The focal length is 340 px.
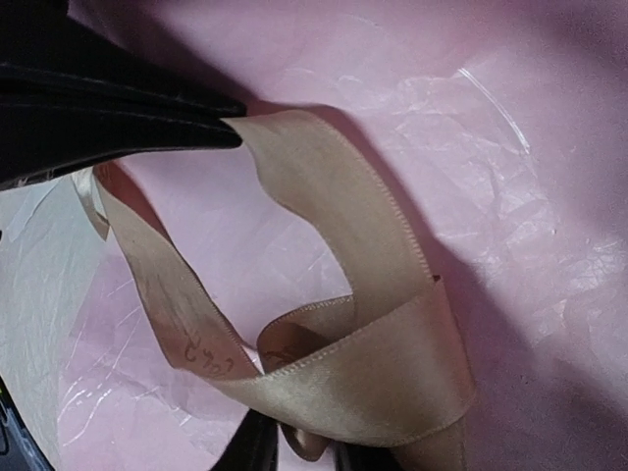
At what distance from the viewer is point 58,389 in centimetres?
20.2

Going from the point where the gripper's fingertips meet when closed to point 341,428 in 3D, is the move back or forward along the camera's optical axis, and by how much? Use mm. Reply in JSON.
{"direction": "back", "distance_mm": 35}

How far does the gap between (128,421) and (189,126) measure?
18.0 cm

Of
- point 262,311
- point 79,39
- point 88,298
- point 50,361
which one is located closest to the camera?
point 79,39

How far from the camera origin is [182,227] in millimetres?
119

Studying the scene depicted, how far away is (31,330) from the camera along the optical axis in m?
0.227

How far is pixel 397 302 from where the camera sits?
0.236 ft

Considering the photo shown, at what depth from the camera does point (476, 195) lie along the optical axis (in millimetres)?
67

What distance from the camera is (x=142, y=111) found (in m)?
0.068

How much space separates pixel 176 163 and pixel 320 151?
6.3cm

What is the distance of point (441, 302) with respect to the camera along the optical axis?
0.206 ft

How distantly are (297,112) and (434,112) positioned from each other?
34 mm

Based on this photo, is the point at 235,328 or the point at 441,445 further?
the point at 235,328

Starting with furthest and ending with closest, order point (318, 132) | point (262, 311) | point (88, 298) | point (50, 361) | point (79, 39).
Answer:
point (50, 361) → point (88, 298) → point (262, 311) → point (318, 132) → point (79, 39)

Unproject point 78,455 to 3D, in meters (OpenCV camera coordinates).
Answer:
(-0.185, 0.180, 0.191)

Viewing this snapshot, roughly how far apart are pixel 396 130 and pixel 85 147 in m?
0.071

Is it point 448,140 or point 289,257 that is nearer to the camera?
point 448,140

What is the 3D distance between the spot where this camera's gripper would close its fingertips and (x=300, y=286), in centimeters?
3.8

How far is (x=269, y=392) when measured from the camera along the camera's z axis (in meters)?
0.061

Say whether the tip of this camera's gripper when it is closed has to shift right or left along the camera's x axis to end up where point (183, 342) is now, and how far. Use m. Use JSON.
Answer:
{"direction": "left", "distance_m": 0.047}

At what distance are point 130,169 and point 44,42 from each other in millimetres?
83

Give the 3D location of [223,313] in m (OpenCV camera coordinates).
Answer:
(-0.029, 0.027, 0.115)

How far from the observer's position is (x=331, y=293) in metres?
0.089

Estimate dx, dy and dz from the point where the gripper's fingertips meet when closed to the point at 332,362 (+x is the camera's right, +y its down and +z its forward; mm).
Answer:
(4, -29, -36)

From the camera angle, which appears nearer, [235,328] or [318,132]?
[318,132]

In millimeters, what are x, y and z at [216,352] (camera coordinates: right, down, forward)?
(-32, 42, 113)

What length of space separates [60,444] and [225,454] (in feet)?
0.928
